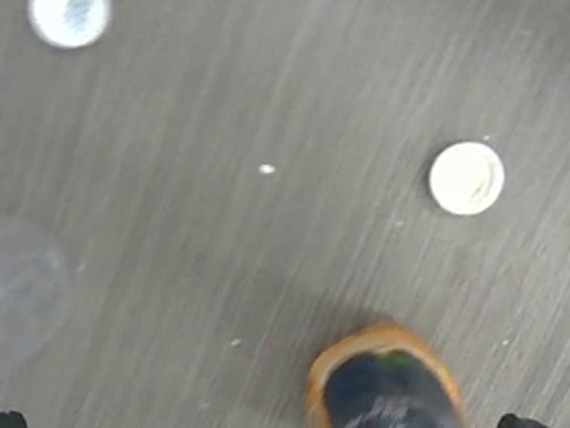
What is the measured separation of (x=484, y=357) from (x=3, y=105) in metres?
0.244

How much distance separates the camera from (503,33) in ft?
1.169

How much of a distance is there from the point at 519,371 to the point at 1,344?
23.9 cm

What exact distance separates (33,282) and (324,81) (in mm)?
158

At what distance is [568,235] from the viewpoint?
365 mm

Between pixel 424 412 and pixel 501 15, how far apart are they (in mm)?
186

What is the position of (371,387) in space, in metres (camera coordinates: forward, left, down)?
(0.279, -0.030, 0.061)

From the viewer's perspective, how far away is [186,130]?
1.186ft

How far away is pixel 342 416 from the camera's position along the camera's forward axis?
0.268 metres

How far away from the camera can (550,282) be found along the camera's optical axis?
36.7cm

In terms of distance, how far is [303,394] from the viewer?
373 mm

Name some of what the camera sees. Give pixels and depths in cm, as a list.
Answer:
- white cap [68, 7]: 34.9 cm

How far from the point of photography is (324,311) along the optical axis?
36.9 cm

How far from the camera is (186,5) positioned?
356mm

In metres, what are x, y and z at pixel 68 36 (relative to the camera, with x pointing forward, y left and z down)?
(0.350, 0.090, -0.073)
